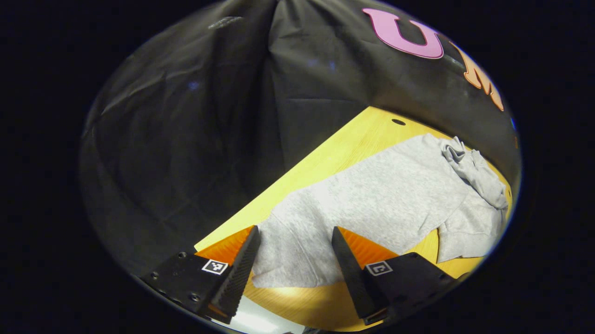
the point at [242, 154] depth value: 0.533 m
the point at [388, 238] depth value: 0.128 m
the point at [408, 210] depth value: 0.153 m
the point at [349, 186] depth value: 0.198 m
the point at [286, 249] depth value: 0.127 m
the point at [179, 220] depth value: 0.323 m
